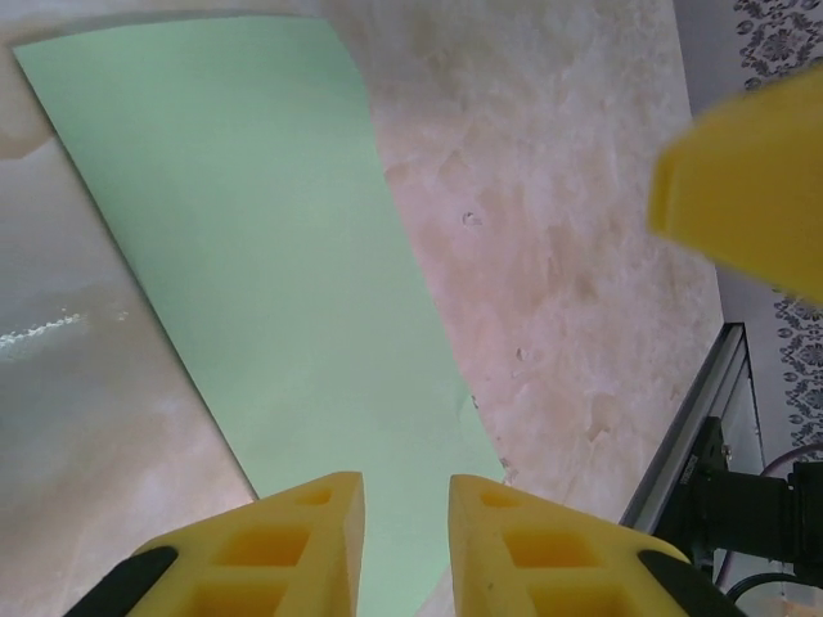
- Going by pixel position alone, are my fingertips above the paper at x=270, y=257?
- No.
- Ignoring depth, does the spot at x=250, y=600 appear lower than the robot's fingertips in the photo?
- Yes.
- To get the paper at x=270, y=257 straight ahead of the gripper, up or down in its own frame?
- Move the gripper up.
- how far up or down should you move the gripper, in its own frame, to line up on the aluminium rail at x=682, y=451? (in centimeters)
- The gripper should go 21.8 centimeters down.
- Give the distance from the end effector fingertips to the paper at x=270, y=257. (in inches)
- About 3.4 inches from the paper at x=270, y=257.
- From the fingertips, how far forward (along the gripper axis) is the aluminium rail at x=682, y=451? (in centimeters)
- About 26.0 centimeters, forward only.
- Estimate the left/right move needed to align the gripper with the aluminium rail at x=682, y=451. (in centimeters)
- I'd say 23.1 centimeters right.
